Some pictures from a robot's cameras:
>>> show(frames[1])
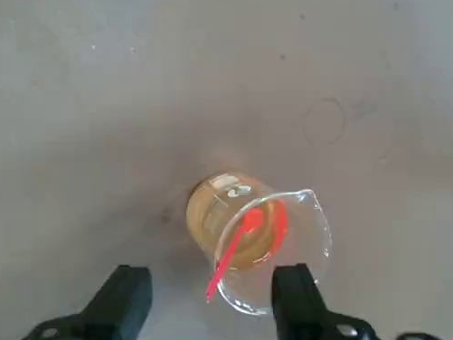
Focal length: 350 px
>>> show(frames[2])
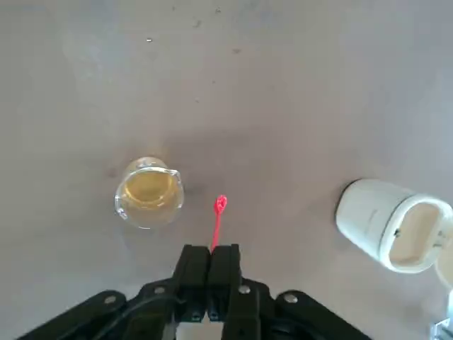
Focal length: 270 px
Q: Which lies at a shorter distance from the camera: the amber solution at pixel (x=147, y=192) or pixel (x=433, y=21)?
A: amber solution at pixel (x=147, y=192)
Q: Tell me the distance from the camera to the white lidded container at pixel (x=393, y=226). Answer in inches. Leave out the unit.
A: 16.4
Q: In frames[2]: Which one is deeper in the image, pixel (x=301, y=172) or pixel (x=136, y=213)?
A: pixel (x=301, y=172)
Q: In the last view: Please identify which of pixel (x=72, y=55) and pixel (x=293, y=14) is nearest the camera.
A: pixel (x=72, y=55)
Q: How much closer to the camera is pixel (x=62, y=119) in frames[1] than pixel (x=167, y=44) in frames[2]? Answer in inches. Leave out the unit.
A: 5.1
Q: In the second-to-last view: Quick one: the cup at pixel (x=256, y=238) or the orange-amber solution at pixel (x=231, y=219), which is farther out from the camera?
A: cup
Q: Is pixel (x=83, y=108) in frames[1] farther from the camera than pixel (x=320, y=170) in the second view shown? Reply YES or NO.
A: NO.
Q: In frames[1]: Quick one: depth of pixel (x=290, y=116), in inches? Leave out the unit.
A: 11.8
